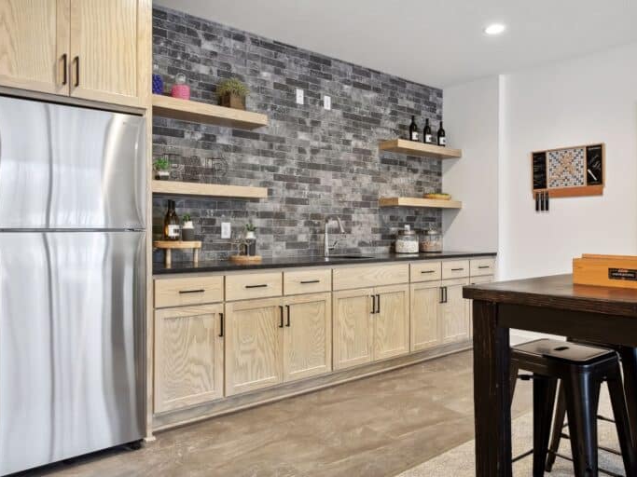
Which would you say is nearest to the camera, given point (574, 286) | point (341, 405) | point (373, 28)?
point (574, 286)

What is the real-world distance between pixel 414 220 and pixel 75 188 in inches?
144

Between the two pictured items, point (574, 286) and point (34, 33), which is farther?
point (34, 33)

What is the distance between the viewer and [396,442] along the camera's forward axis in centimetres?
273

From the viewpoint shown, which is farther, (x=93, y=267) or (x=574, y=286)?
(x=93, y=267)

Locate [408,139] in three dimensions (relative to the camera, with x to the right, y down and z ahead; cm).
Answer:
(91, -100, 524)

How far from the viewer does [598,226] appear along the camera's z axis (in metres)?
4.56

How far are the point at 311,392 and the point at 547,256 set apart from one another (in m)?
2.72

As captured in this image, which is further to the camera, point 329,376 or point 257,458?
point 329,376

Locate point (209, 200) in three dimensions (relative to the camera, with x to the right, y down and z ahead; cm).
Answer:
(-79, -27, 371)

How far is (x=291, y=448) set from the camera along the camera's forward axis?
2.65 metres

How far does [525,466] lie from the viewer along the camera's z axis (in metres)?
2.42

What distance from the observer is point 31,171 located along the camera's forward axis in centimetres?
230

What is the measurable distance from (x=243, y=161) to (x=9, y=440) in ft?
7.80

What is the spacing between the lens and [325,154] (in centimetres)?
450

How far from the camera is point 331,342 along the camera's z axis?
3651 millimetres

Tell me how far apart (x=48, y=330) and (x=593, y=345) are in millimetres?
2498

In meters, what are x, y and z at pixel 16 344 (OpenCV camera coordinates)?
(-1.34, 0.47, 2.27)

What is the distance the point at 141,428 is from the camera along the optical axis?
267 centimetres

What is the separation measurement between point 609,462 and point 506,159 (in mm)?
3355

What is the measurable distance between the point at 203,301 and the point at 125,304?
50 cm

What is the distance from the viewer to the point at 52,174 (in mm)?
2358

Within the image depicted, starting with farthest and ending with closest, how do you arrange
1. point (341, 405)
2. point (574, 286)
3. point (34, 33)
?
point (341, 405) → point (34, 33) → point (574, 286)
